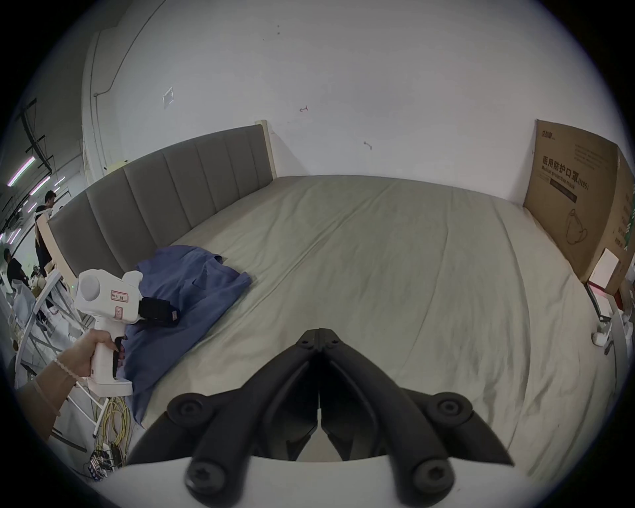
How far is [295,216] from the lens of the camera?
1.904ft

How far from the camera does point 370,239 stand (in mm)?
436

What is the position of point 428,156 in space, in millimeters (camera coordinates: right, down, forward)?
(530, -466, 721)

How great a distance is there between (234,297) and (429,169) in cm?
95.9

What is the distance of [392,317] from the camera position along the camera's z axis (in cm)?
26.5

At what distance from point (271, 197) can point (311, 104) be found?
1.834 ft

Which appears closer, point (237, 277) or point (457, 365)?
point (457, 365)

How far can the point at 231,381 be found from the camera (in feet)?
0.672

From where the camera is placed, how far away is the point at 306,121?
0.842 meters

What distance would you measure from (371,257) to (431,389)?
27.2cm

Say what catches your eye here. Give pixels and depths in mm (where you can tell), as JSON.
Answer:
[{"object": "shirt", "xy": [202, 284], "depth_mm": 358}, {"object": "cardboard box", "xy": [577, 206]}]

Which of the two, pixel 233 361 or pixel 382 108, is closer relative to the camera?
pixel 233 361

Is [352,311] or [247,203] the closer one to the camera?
[352,311]

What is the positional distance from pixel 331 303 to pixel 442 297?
0.644 feet

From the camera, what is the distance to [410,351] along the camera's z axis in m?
0.216

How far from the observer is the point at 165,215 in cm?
53.0

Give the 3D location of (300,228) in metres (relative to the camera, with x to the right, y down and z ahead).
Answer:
(-0.047, -0.071, 0.512)

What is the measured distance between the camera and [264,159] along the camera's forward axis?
0.961 meters
